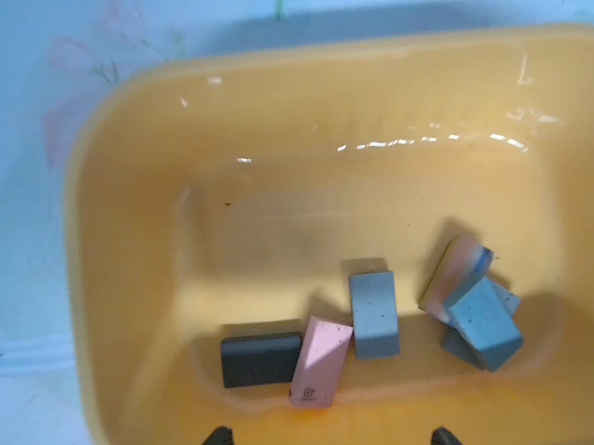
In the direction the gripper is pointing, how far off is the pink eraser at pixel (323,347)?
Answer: Approximately 5.6 centimeters.
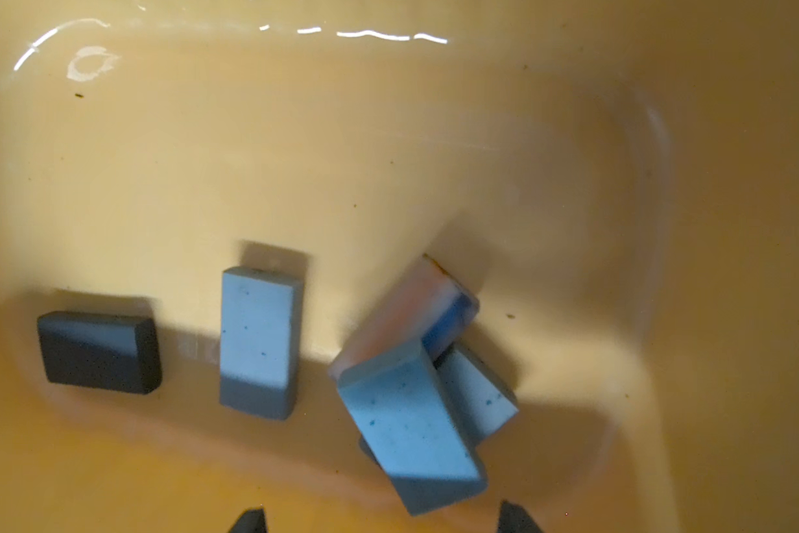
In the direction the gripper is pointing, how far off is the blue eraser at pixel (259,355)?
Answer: Approximately 5.1 centimeters.
